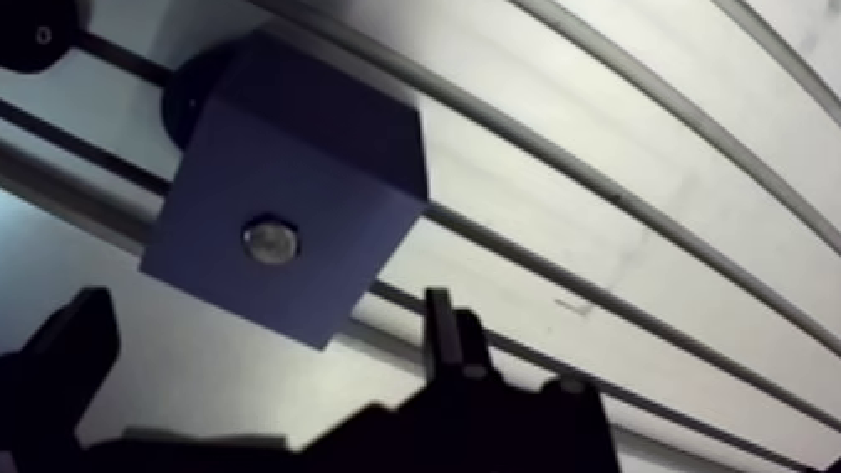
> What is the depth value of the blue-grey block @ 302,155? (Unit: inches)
It's roughly 7.5 in from the lens.
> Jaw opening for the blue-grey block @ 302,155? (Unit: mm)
About 73 mm.
